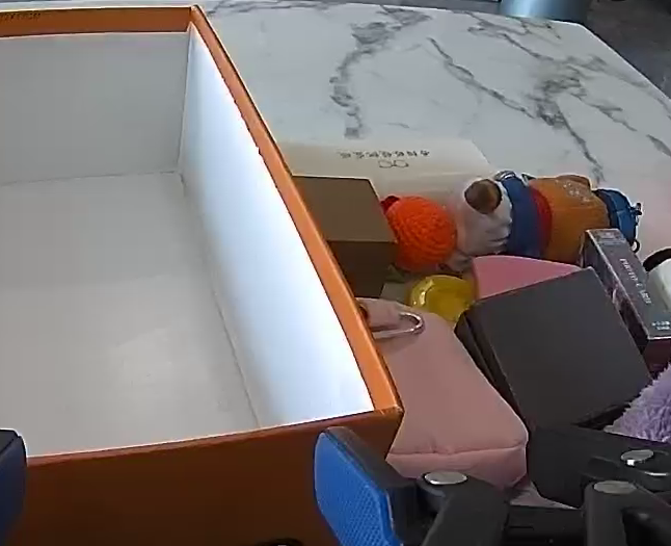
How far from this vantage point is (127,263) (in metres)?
0.409

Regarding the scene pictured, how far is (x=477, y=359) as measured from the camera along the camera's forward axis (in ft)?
1.137

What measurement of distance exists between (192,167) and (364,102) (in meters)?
0.209

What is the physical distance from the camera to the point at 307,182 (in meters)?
0.427

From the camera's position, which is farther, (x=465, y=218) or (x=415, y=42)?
(x=415, y=42)

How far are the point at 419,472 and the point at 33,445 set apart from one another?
0.163 meters

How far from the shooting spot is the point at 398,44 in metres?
0.716

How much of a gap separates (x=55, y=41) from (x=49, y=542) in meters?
0.297

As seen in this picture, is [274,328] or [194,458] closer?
[194,458]

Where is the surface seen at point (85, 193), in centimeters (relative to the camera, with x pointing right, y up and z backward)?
(-14.9, 4.8, -44.7)

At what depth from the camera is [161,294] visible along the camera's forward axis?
0.397m

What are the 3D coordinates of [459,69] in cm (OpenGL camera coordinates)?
(12.0, 18.6, -69.9)

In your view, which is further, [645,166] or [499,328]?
[645,166]

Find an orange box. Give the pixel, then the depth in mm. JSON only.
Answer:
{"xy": [131, 534], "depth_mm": 214}

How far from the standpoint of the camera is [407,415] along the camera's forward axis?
307 mm

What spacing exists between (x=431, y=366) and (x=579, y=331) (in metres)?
0.072

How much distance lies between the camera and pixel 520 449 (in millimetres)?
301

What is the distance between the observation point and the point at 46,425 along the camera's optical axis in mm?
320

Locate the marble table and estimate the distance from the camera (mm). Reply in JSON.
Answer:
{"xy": [432, 66], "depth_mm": 695}
